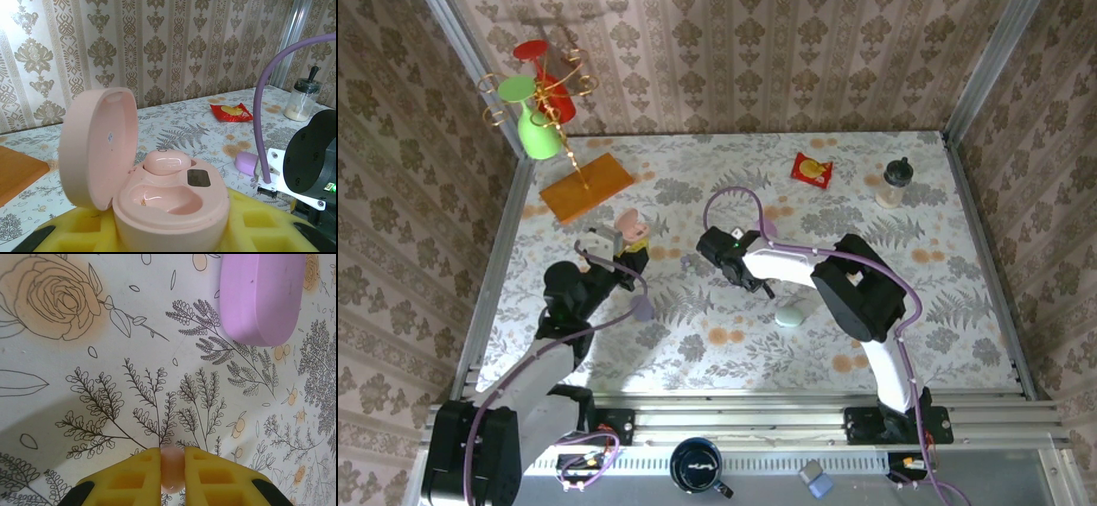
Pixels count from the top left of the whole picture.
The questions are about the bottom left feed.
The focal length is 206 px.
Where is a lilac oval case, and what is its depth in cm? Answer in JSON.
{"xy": [261, 293], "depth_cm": 8.5}
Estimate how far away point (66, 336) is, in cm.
7.0
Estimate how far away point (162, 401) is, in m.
0.096
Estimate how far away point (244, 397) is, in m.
0.132
